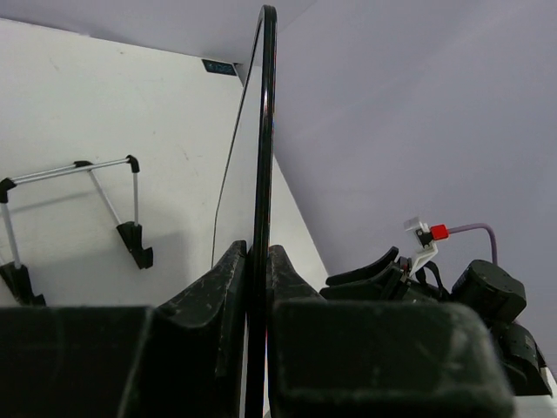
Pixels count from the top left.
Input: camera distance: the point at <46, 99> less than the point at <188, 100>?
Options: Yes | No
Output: Yes
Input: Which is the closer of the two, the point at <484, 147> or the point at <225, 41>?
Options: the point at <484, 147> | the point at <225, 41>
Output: the point at <484, 147>
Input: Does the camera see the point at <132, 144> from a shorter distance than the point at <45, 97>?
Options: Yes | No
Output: No
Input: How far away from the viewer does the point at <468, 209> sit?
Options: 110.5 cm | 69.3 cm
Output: 69.3 cm
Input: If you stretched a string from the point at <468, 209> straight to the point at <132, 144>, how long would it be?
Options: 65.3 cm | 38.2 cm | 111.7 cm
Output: 65.3 cm
